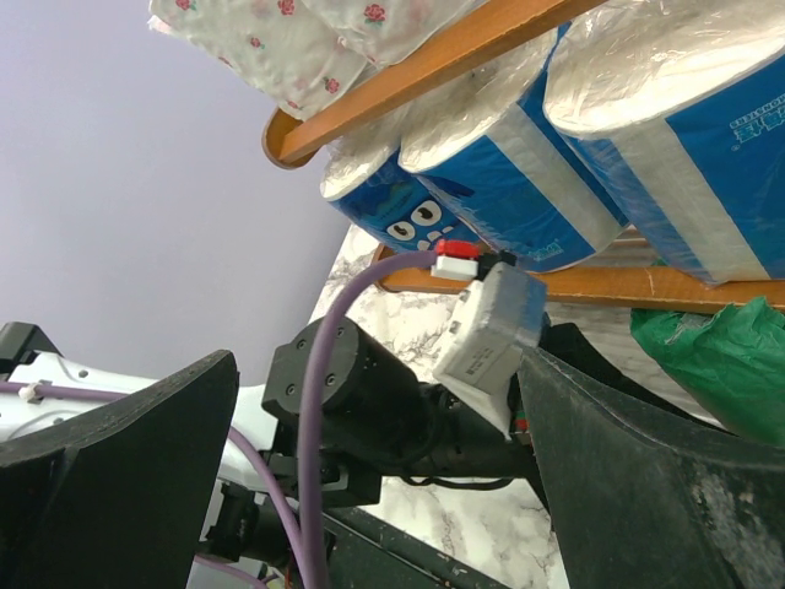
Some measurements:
Is the gripper horizontally offset to the right of the wooden board seen at (499, 25)? Return a boolean. -> False
Using the wooden board seen at (499, 25) as the anchor, say whether the white paper towel roll seen at (666, 91) is right or left of it in the image. -> Right.
would the gripper's fingertips end up beyond the wooden board seen at (499, 25) after going 20 centimeters forward? Return a boolean. -> True
